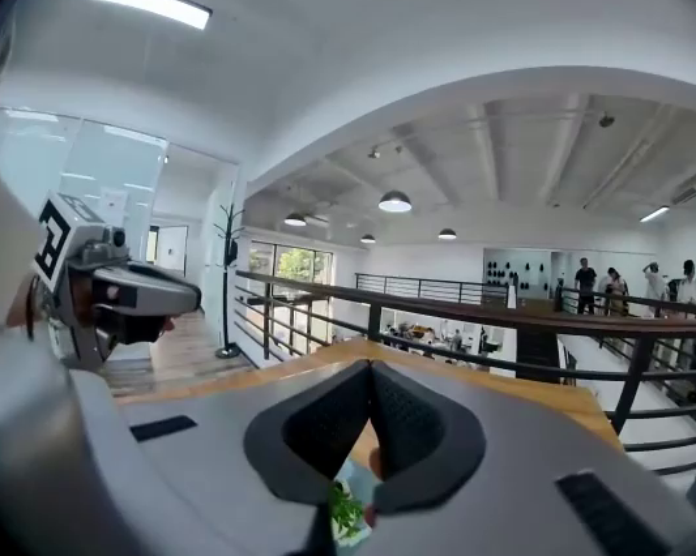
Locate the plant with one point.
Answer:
[341,514]

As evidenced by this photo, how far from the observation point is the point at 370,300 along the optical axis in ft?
3.446

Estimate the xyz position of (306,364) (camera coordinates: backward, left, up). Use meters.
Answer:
(-0.672, 0.151, -0.305)

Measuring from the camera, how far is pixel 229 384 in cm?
48.5

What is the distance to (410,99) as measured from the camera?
0.862m

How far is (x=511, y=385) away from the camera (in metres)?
0.460

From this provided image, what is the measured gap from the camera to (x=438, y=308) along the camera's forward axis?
795 millimetres

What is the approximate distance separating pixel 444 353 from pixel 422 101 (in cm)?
136.9

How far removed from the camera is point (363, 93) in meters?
1.080

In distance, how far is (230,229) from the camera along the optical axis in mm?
2080

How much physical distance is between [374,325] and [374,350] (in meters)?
0.240

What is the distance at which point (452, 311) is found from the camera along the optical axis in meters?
0.750

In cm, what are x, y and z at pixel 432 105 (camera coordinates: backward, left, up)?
(-85.8, -46.9, 102.1)
